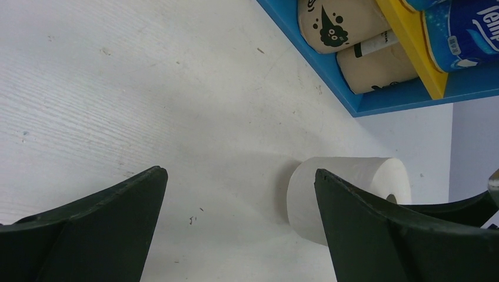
Were the plain white paper towel roll at [376, 174] dragged directly toward the gripper, would it drift left or right in this view?
left
Which way does the yellow board at [406, 20] travel if it's shoved inward, toward the photo's middle, left or right?
left
